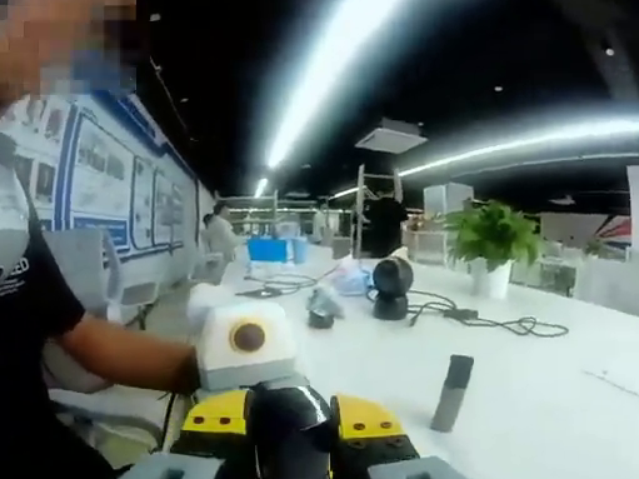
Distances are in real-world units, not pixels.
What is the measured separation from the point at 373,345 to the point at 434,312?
0.904ft

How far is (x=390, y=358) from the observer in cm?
37.3

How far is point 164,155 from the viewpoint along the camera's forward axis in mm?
3274

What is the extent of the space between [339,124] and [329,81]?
1.204 m

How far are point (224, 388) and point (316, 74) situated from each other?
3083 millimetres

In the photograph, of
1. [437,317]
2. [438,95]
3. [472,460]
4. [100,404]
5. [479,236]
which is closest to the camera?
[472,460]

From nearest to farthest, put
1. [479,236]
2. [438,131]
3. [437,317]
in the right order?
[437,317] < [479,236] < [438,131]

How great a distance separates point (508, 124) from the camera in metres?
2.826

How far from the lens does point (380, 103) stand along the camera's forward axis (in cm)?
313.5

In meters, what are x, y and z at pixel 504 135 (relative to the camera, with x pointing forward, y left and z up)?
(3.160, -2.899, 1.706)

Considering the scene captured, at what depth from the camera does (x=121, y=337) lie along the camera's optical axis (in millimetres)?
256

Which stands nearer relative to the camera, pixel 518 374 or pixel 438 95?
pixel 518 374

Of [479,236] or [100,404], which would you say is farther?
[479,236]

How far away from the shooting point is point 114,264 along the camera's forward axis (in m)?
1.349

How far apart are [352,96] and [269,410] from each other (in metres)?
3.591

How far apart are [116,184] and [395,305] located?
100.75 inches

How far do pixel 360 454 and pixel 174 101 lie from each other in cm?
392.8

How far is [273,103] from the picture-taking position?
3.187 meters

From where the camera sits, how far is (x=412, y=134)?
3.662 m

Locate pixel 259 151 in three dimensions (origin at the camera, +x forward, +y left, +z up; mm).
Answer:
(4896, 1145, 1738)

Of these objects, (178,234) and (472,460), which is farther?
(178,234)

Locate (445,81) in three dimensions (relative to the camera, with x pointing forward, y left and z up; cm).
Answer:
(239.1, -146.1, 184.5)

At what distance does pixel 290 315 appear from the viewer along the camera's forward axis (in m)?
0.580
